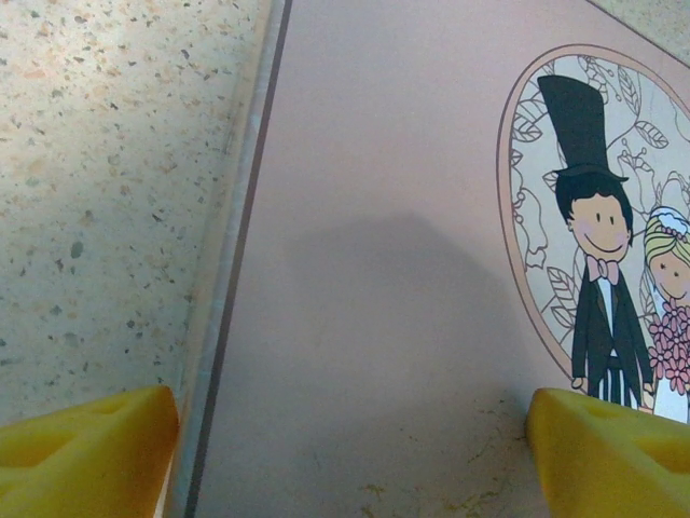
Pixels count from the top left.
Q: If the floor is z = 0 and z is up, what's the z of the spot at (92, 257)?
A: 0.0 cm.
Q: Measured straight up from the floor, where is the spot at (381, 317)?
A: 6.9 cm.
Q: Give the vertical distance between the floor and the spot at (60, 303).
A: 0.0 cm.
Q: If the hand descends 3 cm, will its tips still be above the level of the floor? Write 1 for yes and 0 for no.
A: 1.
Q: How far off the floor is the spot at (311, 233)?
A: 6.7 cm.
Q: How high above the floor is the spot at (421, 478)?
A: 7.0 cm.
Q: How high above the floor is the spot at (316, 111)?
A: 6.6 cm.
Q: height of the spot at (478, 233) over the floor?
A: 7.1 cm.
